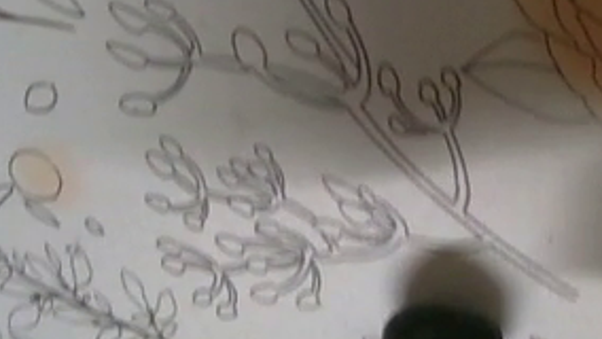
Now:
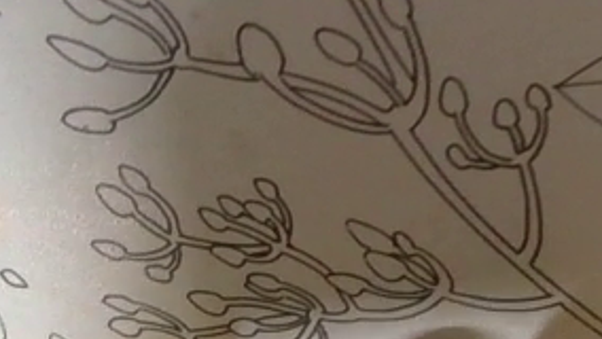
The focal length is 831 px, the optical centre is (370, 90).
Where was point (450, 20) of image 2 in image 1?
[378, 21]
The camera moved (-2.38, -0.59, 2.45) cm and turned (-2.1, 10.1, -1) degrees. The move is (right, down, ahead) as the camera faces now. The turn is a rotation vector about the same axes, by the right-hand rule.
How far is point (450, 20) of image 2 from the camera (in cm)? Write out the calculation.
In image 1: (378, 21)
Lens distortion: small
With the camera's turn undone = (378, 21) rotated by (2.1, -10.1, 1) degrees = (231, -12)
Disparity in x = 231 - 450 = -219 px
Pixels from centre = 231 - 370 = -139 px
Depth = (focal length × move right - pixels from centre × move ahead) / disparity = (831 × (-2.38) - (-139) × 2.45) / (-219) = (-1977.78 - (-340.55)) / (-219) = -1637.23 / (-219) = 7.5 cm
